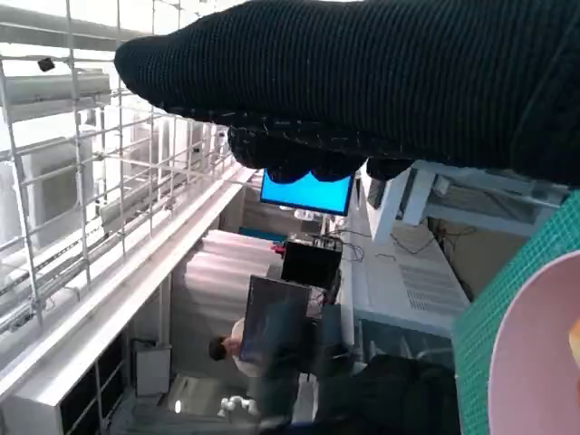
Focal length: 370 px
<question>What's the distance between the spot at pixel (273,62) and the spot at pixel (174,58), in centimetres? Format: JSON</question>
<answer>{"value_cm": 2.1}</answer>
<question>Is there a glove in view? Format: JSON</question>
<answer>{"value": true}</answer>
